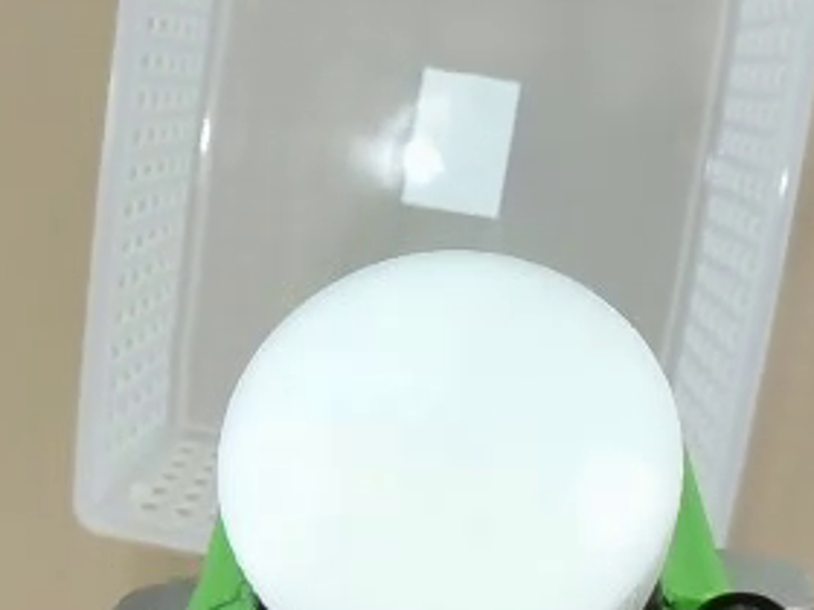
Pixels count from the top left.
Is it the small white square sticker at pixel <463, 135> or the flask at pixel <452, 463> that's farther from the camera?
The small white square sticker

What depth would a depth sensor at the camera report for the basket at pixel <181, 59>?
35.1 cm

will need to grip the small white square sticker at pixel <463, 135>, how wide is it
3.8 cm

